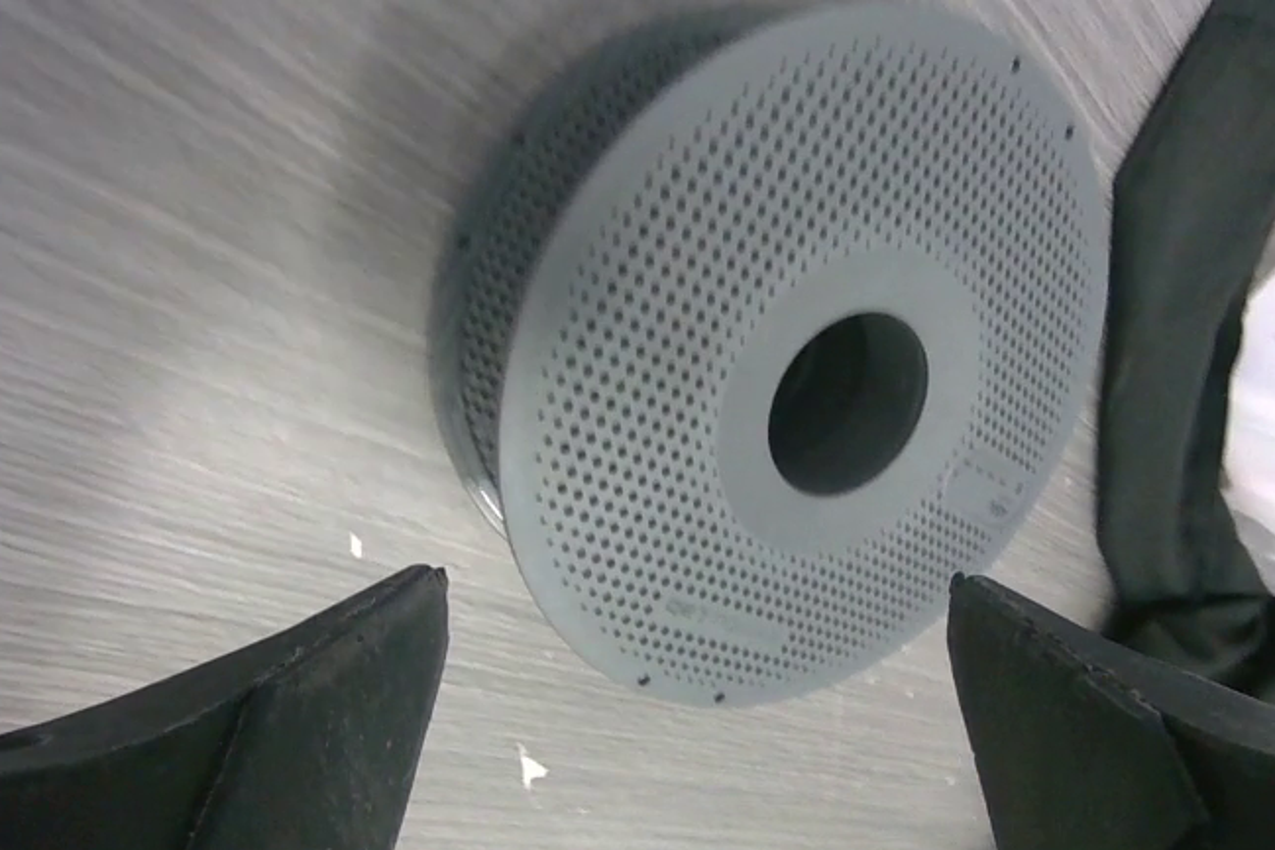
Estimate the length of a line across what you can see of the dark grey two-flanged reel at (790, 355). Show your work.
Physical size ≈ 20.2 cm
Opposite edges: (441, 355), (1093, 355)
Apparent size = 1093 − 441 = 652 px
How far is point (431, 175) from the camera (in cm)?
21.7
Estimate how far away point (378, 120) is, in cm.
20.6
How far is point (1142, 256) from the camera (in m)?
0.353
